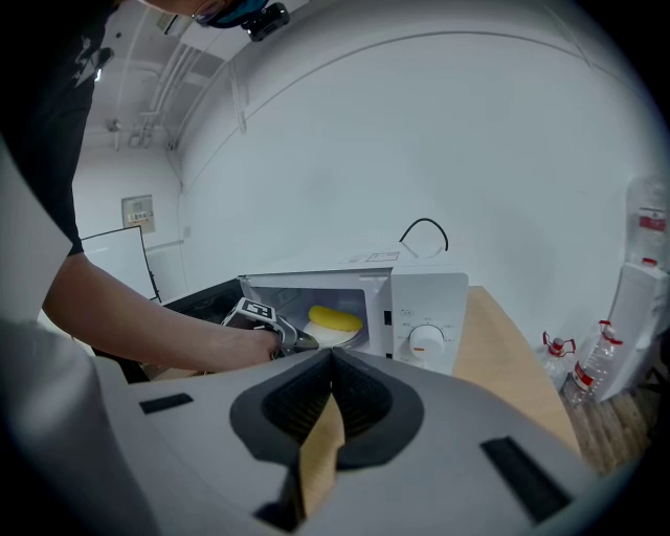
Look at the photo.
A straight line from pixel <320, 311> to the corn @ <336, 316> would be 0.051 meters long.
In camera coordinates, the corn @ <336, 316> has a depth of 0.371 meters.
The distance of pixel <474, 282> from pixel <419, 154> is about 0.584 meters.
